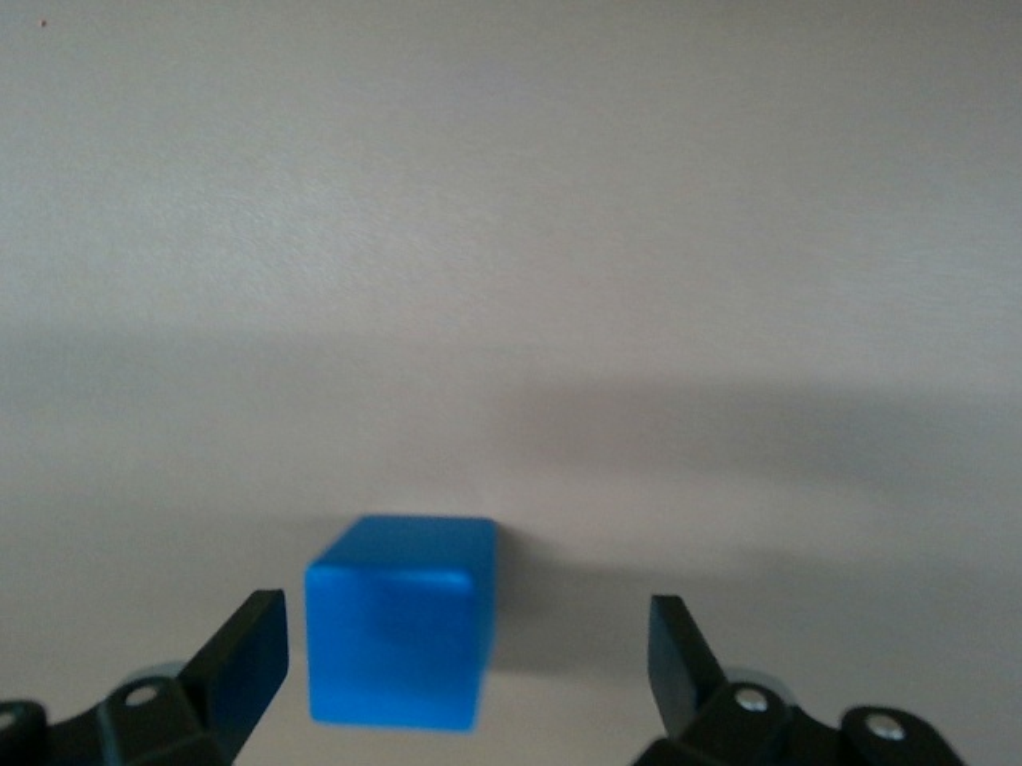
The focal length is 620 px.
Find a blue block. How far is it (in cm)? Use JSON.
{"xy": [400, 637], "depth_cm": 17.2}
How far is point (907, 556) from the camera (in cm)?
20.7
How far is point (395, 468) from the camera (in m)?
0.218
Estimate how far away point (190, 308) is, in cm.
21.7
